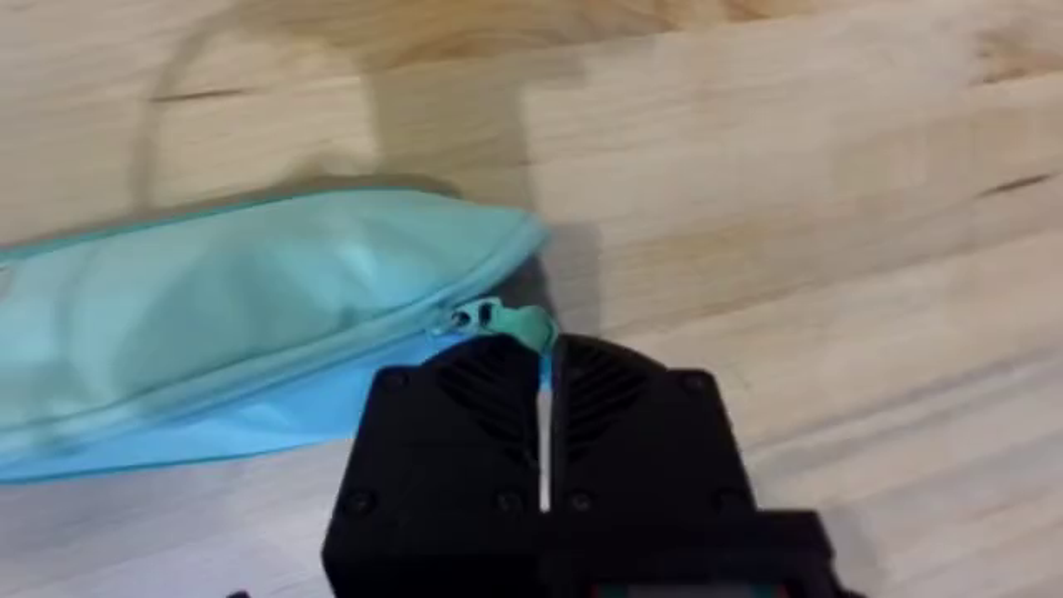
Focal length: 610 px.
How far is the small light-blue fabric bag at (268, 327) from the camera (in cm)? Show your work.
Physical span ≈ 8.5 cm
Edge pixels: (248, 206), (288, 447)
Span in the image = sqrt((288 - 248)^2 + (447 - 206)^2) = 244 px
Distance from the camera = focal length * physical span / span in the image = 610 * 8.5 / 244 = 21.2 cm
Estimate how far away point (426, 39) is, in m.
0.236
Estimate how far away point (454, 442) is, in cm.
14.6
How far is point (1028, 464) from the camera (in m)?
0.418
